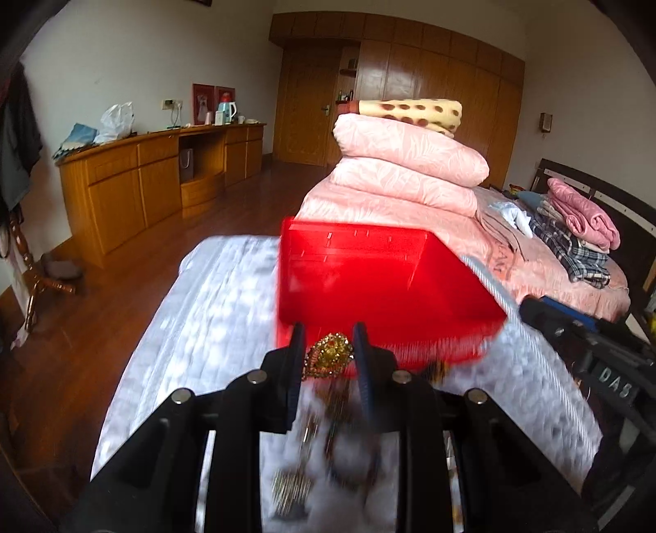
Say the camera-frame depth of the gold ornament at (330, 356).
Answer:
4.6 in
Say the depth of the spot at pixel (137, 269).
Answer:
42.7 in
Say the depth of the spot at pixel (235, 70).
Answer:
85.3 in
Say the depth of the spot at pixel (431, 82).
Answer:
95.9 in
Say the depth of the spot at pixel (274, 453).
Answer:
6.1 in
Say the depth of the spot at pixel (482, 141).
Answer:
105.3 in
